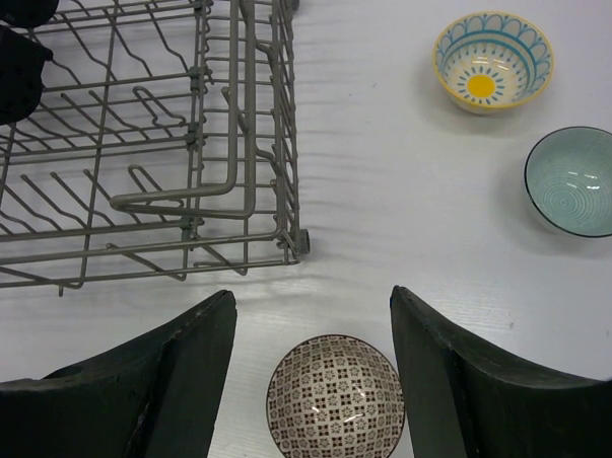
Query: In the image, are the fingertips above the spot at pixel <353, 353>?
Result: yes
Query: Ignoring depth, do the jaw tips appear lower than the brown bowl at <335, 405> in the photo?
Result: no
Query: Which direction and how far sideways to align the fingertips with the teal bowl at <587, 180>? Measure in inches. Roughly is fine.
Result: right 11
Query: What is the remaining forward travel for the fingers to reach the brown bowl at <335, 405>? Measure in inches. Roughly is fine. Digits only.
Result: 2
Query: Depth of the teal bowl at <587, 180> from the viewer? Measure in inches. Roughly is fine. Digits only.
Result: 16
